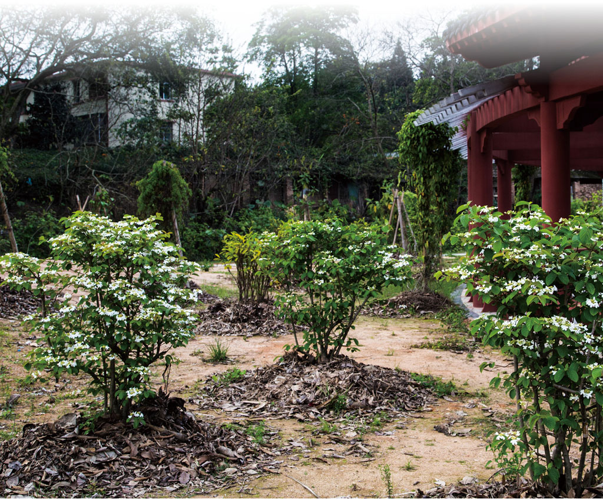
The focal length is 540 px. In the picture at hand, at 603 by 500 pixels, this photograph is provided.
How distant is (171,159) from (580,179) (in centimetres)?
1440

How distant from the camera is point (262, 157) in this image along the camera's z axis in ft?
67.2

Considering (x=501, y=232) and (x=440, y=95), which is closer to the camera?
(x=501, y=232)

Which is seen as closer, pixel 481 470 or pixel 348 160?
pixel 481 470

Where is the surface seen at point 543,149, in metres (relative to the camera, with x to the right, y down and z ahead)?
(2.59, -1.07, 5.71)

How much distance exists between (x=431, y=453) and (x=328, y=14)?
26298 millimetres

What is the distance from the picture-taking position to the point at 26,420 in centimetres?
418

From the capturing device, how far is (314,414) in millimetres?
4375

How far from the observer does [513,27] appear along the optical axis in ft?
14.0

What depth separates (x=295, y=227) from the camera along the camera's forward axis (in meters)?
5.31

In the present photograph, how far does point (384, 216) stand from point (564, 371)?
605 inches

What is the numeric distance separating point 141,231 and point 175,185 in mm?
8564

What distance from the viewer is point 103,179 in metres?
18.4

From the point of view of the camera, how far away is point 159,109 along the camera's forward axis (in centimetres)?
2034

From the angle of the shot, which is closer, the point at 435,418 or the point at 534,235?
the point at 534,235

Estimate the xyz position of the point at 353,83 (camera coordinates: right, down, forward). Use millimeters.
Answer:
(2486, -8027, 25828)

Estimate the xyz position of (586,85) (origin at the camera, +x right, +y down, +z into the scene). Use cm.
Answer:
(263, -152, 494)

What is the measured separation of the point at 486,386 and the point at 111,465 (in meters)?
3.51

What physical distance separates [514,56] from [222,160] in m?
15.3

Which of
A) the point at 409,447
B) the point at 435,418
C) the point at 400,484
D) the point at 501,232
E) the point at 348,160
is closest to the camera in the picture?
the point at 501,232

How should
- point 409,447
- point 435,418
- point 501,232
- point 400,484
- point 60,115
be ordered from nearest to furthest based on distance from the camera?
point 501,232 < point 400,484 < point 409,447 < point 435,418 < point 60,115

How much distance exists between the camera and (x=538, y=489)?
258cm

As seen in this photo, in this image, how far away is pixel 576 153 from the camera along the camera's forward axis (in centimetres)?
1011
